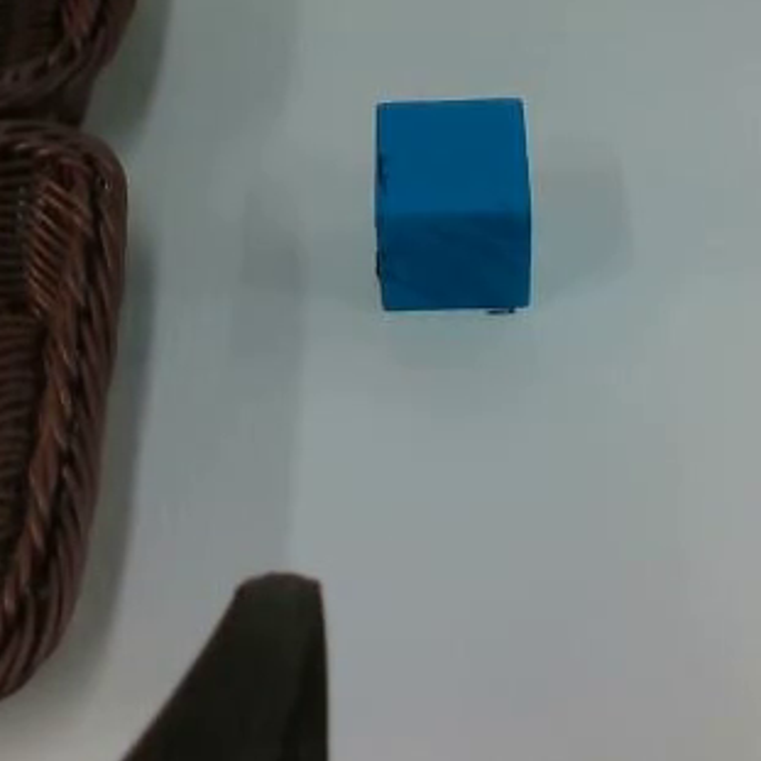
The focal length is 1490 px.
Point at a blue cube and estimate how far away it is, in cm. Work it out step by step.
Pixel: (453, 204)
Edge pixels: (453, 101), (453, 309)
Size in the image = 309 − 101 = 208 px
Actual size ≈ 6.7 cm
Depth = focal length × actual size ÷ size in the image = 1490 × 6.7 ÷ 208 = 48.0 cm
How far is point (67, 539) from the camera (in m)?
0.370
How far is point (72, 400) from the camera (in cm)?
39.2
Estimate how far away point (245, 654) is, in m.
0.100
